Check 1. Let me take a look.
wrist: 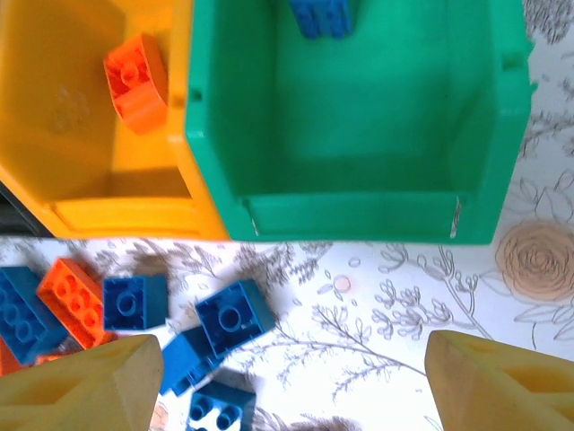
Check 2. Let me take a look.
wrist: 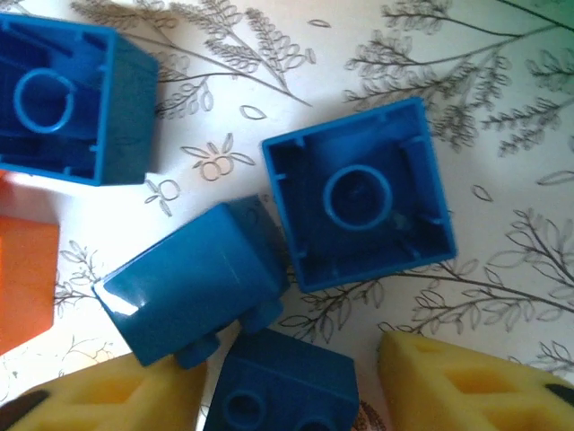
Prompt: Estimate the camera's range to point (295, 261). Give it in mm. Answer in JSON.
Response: {"answer_mm": 69}

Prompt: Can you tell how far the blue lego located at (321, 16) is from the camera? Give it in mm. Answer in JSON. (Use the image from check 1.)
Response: {"answer_mm": 193}

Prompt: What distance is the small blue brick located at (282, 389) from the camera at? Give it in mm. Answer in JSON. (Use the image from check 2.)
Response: {"answer_mm": 73}

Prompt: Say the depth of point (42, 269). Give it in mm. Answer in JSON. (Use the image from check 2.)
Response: {"answer_mm": 96}

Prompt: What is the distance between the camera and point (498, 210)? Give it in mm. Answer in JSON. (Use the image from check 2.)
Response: {"answer_mm": 86}

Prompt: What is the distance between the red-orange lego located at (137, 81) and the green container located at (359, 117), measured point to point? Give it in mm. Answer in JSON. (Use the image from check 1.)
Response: {"answer_mm": 142}

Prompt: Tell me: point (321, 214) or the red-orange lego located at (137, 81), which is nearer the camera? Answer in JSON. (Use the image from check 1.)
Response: {"answer": "point (321, 214)"}

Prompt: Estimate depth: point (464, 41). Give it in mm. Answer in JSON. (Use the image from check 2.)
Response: {"answer_mm": 83}

